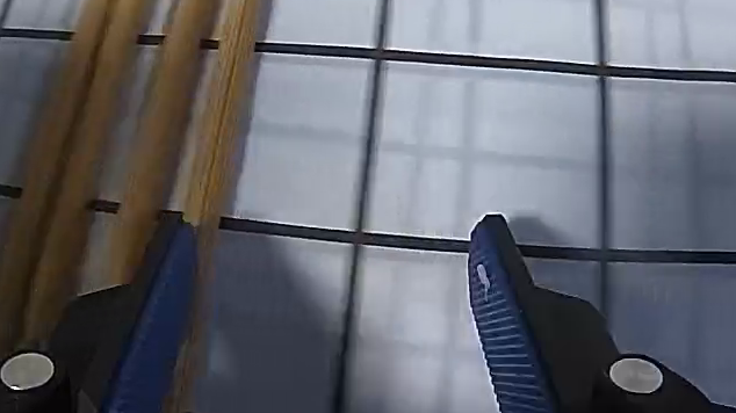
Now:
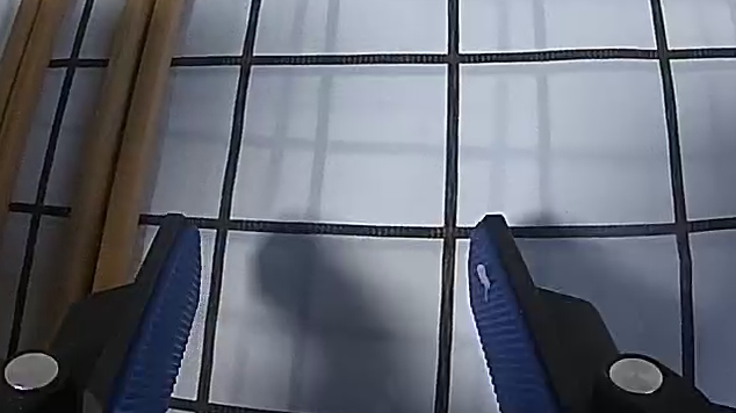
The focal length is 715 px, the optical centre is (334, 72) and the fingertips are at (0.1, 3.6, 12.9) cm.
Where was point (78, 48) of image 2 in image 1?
[168, 22]
